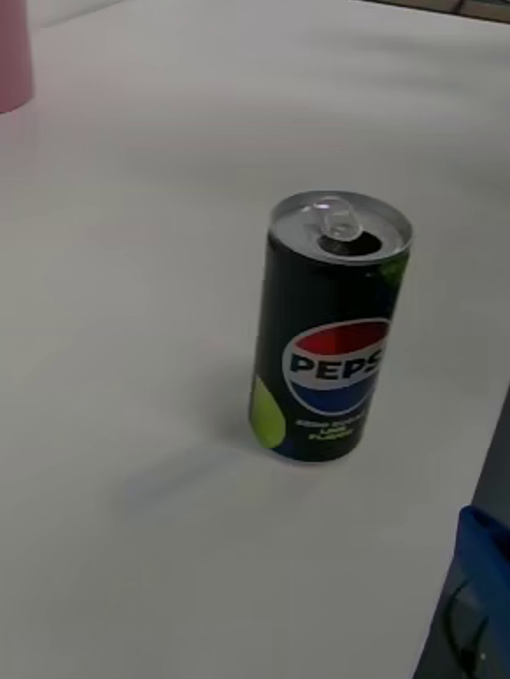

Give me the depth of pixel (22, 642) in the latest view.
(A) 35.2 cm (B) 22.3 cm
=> (B)
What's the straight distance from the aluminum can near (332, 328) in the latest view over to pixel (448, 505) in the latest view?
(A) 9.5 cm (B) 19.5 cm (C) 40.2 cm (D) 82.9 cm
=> (A)
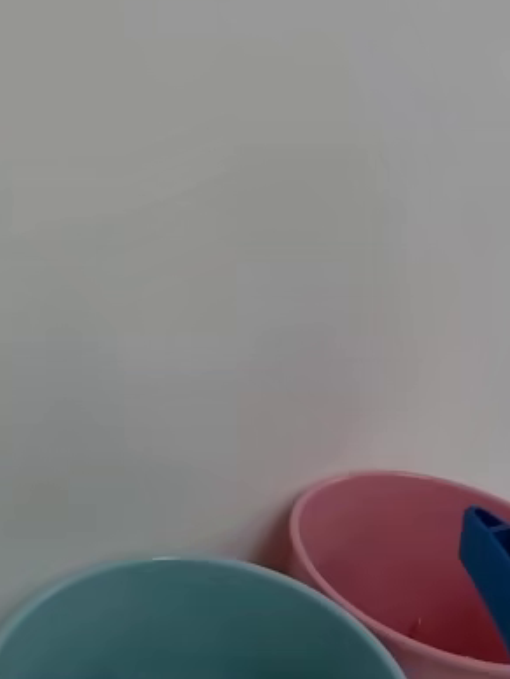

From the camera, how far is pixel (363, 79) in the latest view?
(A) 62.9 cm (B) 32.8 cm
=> (B)
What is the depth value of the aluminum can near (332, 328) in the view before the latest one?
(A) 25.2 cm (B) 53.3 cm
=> (A)
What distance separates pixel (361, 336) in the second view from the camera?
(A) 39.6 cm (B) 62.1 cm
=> (A)
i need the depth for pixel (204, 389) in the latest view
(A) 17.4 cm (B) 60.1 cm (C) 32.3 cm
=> (C)
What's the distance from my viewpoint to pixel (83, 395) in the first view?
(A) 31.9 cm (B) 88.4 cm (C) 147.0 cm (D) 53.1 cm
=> (A)
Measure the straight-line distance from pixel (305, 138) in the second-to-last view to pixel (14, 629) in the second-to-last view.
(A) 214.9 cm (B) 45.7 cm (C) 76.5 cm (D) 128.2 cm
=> (B)
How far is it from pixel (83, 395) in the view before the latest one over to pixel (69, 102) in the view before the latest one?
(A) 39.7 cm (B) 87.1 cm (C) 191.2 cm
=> (A)
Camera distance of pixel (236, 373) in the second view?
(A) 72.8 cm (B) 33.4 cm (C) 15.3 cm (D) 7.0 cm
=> (B)
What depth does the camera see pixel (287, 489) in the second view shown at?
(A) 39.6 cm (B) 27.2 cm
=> (A)
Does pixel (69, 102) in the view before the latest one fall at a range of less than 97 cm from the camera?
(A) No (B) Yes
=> (B)
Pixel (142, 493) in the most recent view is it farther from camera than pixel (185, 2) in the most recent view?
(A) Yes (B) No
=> (A)
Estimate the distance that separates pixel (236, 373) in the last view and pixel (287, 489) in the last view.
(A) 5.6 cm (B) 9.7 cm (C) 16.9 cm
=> (B)
